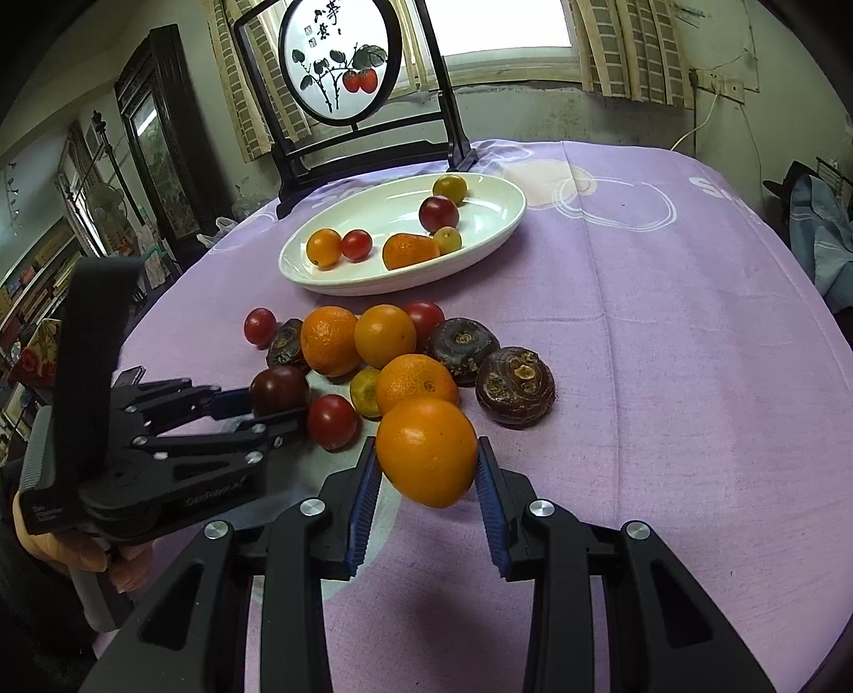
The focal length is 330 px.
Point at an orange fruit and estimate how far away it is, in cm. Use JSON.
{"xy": [425, 438], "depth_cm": 10.1}
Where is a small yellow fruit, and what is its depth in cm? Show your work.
Location: (362, 388)
Edges: (364, 369), (365, 417)
Size in pixels = √((365 - 364)² + (417 - 369)²) = 48 px
Physical size ≈ 2.7 cm
Distance from the camera = focal length × physical size / size in pixels = 330 × 2.7 / 48 = 18.6 cm
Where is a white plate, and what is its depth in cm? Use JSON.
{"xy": [383, 210], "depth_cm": 38.3}
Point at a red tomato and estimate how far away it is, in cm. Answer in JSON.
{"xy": [333, 419], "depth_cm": 17.0}
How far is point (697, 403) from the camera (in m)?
0.14
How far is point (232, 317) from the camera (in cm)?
31.5
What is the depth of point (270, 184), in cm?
127.3
